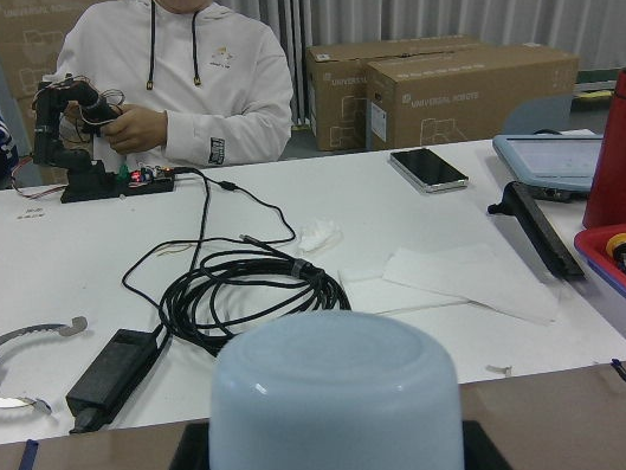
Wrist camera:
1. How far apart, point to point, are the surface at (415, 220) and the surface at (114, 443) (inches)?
22.2
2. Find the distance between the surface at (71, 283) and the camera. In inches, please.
29.2
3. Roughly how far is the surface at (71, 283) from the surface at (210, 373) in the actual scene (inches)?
11.1
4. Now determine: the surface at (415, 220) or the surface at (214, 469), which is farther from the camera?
surface at (415, 220)
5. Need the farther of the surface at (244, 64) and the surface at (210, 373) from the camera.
surface at (244, 64)
